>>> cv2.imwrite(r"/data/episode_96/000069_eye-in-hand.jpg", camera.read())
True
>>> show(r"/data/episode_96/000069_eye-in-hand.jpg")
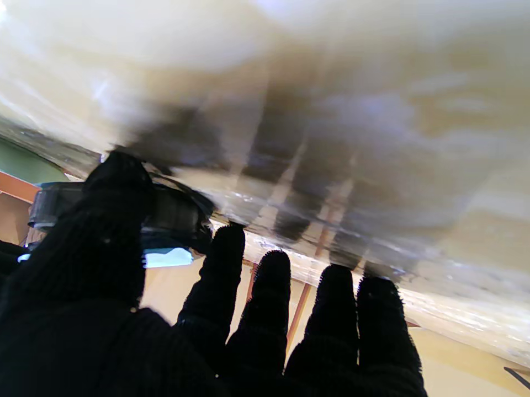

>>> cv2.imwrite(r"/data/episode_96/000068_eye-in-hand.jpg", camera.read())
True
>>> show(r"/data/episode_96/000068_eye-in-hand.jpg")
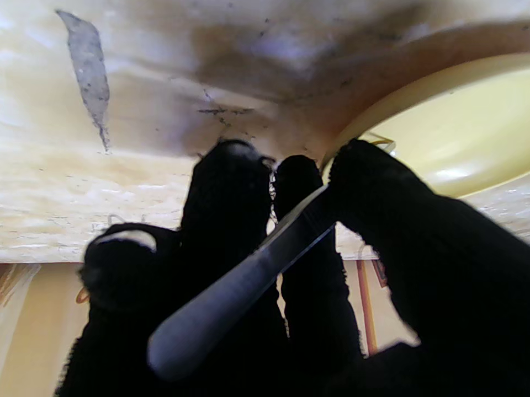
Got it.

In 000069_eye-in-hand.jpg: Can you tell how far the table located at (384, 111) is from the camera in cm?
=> 3 cm.
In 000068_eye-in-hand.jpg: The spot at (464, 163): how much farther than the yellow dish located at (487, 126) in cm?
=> 2 cm.
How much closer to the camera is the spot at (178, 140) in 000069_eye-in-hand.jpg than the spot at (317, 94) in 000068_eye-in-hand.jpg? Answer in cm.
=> 4 cm.
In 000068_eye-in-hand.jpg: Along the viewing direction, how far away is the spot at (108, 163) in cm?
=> 14 cm.
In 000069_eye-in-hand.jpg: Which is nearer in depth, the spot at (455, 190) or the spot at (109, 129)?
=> The spot at (455, 190).
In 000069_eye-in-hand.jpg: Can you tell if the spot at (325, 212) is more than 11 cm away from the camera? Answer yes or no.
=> No.
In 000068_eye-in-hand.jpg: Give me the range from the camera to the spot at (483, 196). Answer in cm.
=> 23 cm.
